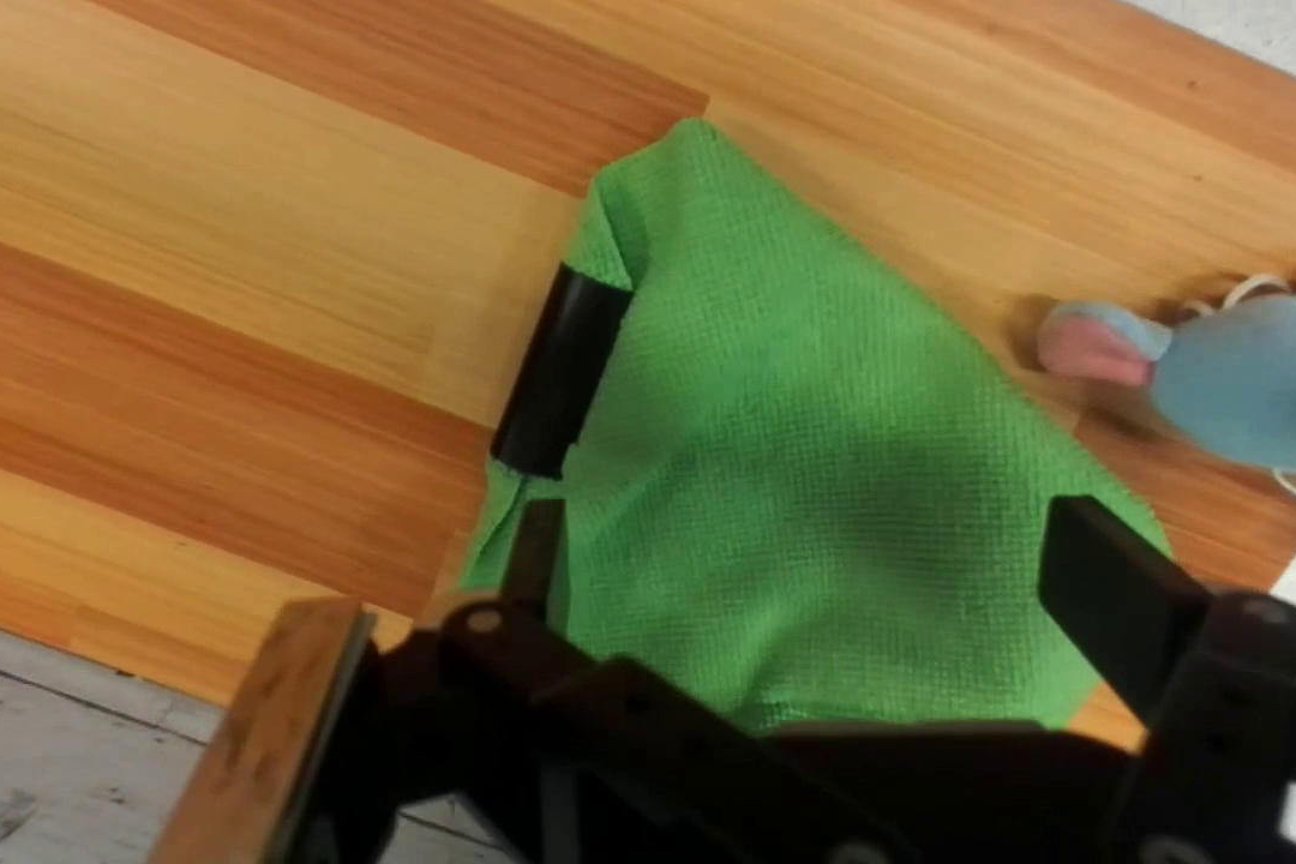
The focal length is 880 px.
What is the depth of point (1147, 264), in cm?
21.8
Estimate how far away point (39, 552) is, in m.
0.268
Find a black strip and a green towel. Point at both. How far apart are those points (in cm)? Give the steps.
Black strip: at (567, 349), depth ≈ 20.8 cm
Green towel: at (817, 466), depth ≈ 20.7 cm
Offset in the image plane ≈ 6.5 cm
Depth offset = 20.8 - 20.7 = 0.1 cm
Total distance = sqrt(offset in the image plane^2 + depth offset^2) = sqrt(6.5^2 + 0.1^2) = 6.5 cm
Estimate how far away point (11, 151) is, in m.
0.237
